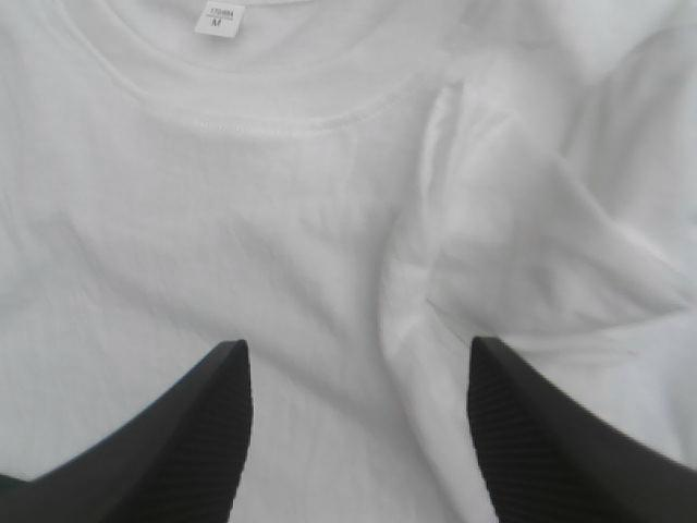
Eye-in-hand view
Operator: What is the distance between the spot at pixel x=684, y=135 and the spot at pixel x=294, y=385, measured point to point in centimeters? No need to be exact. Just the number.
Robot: 16
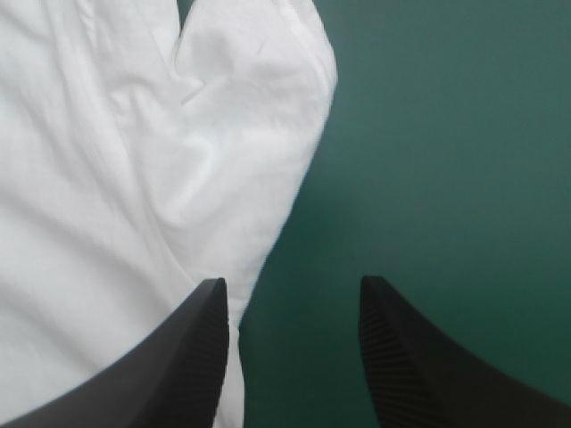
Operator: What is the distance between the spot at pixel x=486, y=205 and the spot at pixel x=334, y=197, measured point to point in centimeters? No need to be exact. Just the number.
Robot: 8
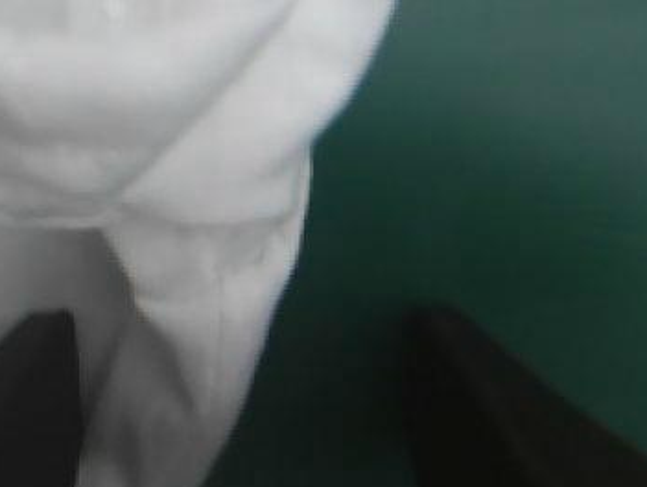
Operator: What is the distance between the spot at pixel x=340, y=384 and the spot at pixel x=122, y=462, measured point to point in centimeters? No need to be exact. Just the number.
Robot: 3
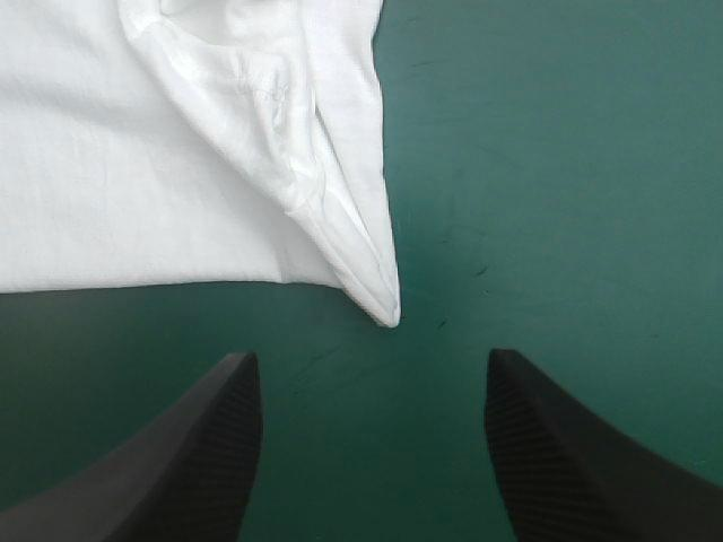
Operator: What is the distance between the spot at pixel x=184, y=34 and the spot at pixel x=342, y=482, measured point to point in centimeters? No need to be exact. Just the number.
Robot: 23
